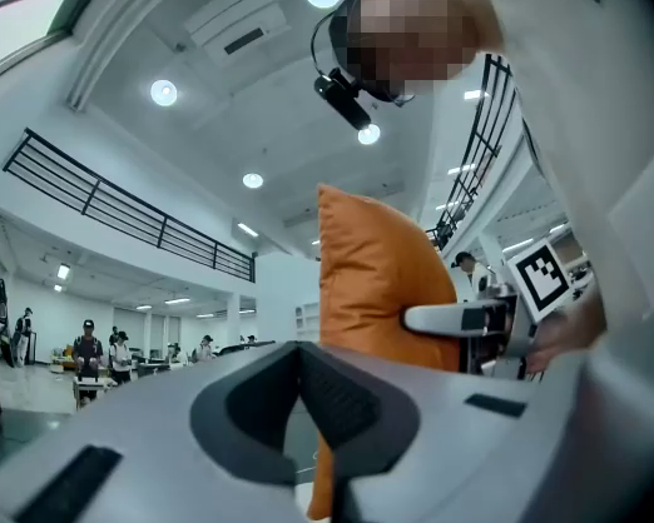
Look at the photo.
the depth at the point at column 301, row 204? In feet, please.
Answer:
23.7 feet
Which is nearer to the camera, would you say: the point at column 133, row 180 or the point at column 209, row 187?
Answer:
the point at column 133, row 180
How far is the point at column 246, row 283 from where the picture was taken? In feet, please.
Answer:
16.4 feet
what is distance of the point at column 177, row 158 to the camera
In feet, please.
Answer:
10.6 feet
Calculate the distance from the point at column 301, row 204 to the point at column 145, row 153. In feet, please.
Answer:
17.9 feet
